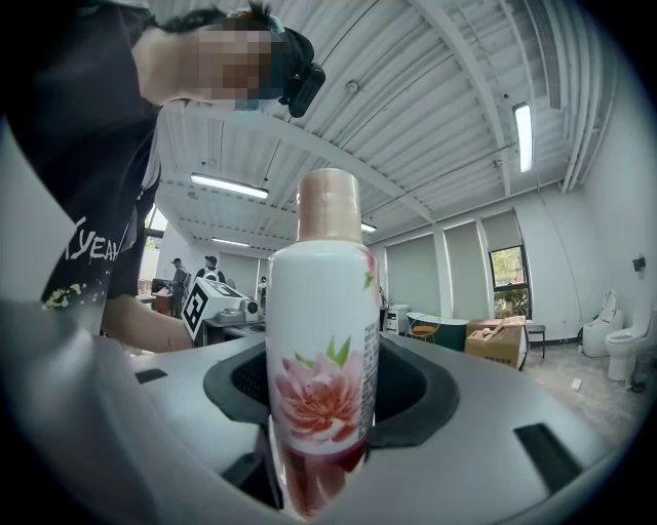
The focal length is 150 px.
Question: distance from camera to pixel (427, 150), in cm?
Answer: Its depth is about 164.3 cm.

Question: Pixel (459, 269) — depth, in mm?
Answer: Pixel (459, 269) sits about 2838 mm away.

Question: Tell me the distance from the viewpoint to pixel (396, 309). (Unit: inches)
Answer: Its depth is about 140.7 in.

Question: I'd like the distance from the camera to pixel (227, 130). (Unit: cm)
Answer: The camera is 136.0 cm from pixel (227, 130).

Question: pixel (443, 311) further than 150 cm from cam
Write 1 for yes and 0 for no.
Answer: 1

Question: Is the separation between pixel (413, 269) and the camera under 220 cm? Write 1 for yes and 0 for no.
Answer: 0

